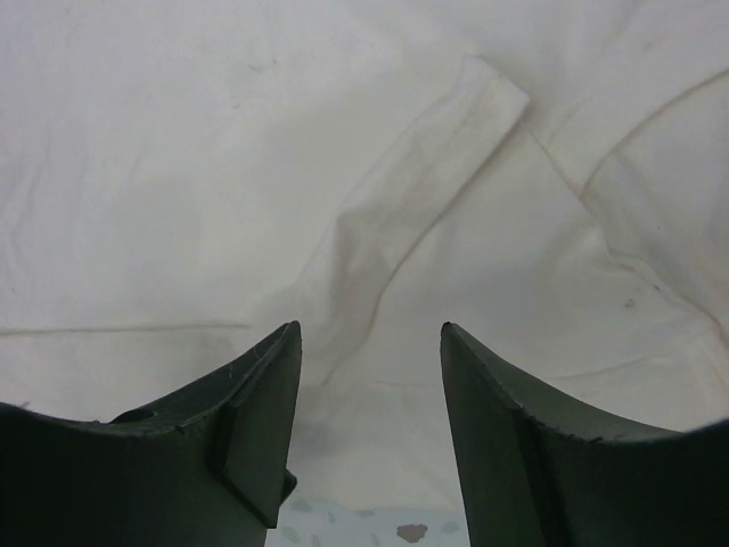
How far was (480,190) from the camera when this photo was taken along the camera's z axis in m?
0.207

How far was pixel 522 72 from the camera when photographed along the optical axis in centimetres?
19.1

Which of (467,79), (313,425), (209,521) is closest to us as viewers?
(209,521)

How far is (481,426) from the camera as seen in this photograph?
9.5 cm

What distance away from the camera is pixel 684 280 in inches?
7.10

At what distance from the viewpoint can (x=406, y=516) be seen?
0.852ft

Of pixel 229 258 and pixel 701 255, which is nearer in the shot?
pixel 701 255

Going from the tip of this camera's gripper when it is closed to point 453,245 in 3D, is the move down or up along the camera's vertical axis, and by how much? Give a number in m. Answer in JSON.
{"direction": "up", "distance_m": 0.035}

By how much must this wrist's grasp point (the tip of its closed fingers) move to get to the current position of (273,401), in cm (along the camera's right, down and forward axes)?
(-2.3, 1.2, -4.0)

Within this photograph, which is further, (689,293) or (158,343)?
(158,343)

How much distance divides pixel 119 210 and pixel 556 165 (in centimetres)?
28.4

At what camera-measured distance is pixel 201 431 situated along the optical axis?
0.065 m

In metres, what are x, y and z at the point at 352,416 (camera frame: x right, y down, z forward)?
(-0.012, 0.079, 0.262)

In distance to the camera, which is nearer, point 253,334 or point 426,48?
point 426,48

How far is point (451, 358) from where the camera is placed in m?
0.130

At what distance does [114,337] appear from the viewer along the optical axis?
341 mm

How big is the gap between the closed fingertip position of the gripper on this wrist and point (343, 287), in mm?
100

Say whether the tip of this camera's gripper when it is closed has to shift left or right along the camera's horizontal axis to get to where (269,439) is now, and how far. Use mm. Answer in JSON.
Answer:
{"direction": "left", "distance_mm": 23}

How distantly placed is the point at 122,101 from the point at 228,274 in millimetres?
136

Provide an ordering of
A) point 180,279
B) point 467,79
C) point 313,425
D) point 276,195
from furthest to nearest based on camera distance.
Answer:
point 180,279 → point 313,425 → point 276,195 → point 467,79

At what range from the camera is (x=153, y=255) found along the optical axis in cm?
30.6

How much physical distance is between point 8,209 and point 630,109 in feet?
1.478

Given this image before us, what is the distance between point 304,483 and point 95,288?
21.6 cm

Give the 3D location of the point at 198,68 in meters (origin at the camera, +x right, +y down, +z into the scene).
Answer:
(-0.102, -0.124, 0.260)

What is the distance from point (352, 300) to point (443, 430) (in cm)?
8.5

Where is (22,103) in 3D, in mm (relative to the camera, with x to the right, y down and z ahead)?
(-267, -135, 336)

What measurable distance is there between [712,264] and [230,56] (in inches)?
10.10
